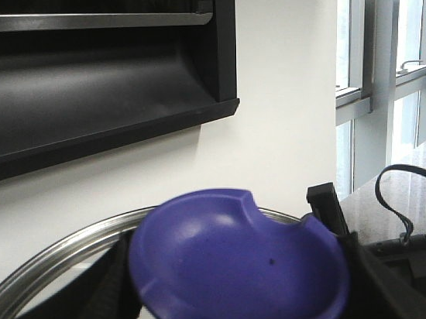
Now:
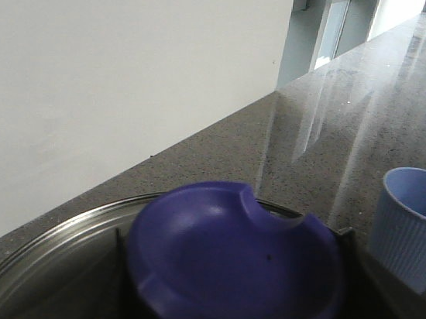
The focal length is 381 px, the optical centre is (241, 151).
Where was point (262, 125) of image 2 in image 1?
hidden
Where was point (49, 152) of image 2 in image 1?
hidden
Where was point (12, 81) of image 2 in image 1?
hidden
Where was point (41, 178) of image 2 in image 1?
hidden
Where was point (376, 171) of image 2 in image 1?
hidden
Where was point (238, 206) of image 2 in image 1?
moved
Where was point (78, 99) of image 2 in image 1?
hidden
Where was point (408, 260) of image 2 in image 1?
out of view
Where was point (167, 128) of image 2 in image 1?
hidden
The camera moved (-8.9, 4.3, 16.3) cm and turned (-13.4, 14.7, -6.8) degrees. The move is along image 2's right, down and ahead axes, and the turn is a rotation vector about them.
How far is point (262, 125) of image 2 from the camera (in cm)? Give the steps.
In image 1: hidden, so can't triangulate
Estimated depth ~ 62.0 cm
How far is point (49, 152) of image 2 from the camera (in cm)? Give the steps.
In image 1: hidden, so can't triangulate
Estimated depth ~ 35.9 cm
